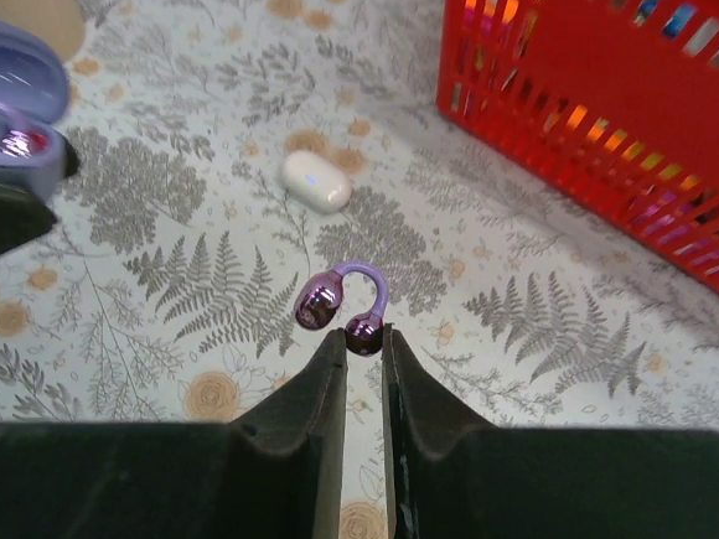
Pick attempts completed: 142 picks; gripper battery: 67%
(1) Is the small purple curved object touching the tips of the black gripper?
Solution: Yes, it is at the tips of the gripper's fingers.
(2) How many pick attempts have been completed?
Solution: 142 picks
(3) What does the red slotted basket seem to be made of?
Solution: Plastic
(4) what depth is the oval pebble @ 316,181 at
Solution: about 42.0 cm
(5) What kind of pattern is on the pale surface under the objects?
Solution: It has a botanical print of grey ferns and leafy sprigs with tan round flowers.
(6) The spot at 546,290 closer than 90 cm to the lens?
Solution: yep
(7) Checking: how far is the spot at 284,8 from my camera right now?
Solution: about 52.2 cm
